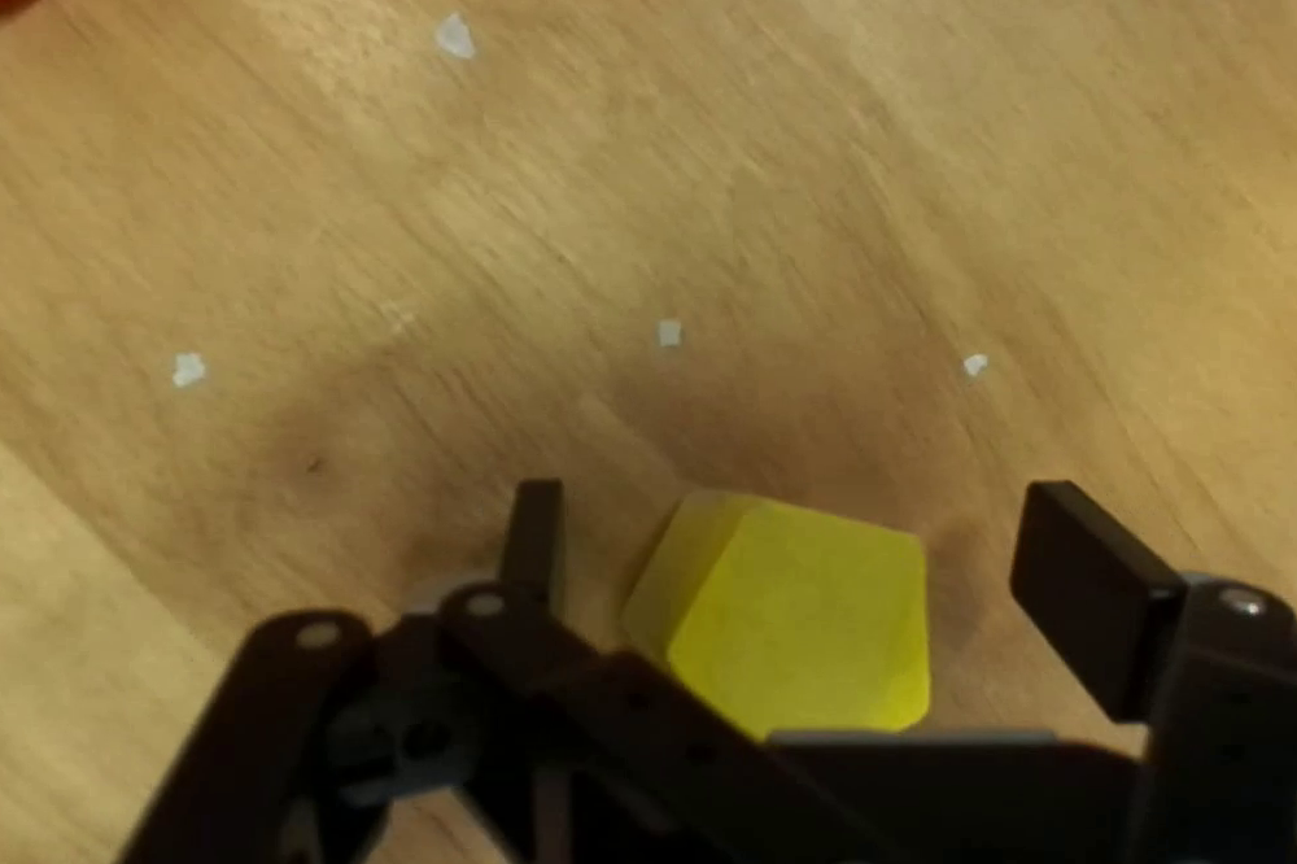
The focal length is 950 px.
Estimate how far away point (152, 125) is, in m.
0.18
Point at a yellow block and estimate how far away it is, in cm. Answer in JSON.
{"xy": [776, 610], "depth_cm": 17.7}
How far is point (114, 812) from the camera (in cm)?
18.0
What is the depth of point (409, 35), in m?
0.19
